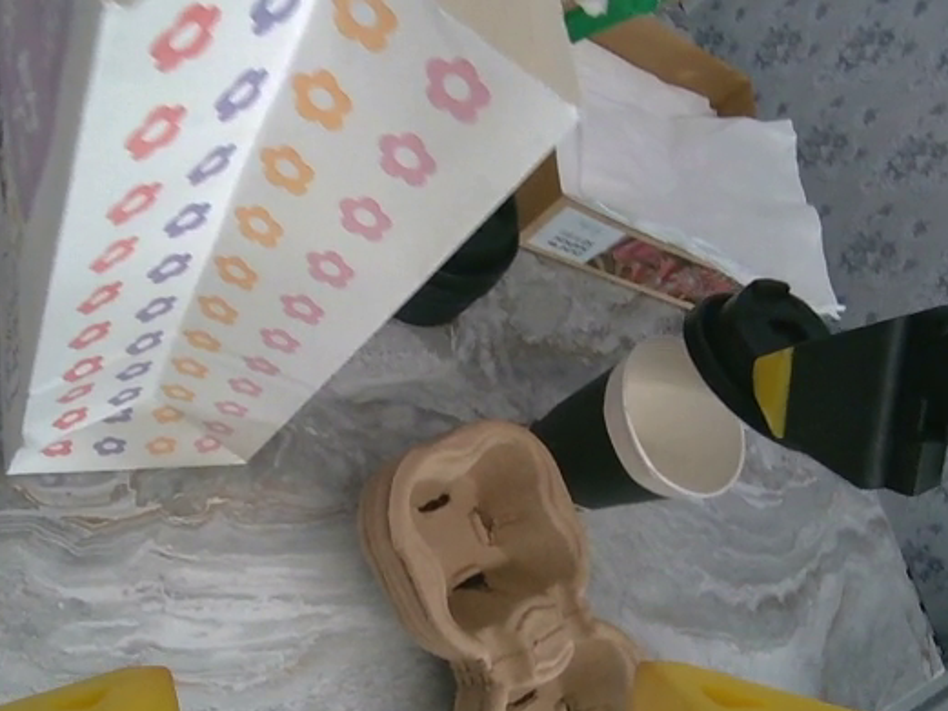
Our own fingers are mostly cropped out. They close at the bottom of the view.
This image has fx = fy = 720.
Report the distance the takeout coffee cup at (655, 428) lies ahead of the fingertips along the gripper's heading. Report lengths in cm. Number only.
31.2
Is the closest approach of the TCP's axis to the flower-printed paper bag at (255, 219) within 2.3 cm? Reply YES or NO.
NO
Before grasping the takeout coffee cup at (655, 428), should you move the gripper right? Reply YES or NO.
YES
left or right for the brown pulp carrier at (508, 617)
right
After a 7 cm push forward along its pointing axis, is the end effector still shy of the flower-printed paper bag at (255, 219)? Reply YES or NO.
YES
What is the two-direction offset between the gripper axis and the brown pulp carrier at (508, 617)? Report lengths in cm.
5.2 to the right, then 15.0 down
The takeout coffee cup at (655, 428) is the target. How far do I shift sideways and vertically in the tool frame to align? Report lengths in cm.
15.0 to the right, then 10.3 down
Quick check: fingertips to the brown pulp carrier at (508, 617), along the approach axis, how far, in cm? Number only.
19.9
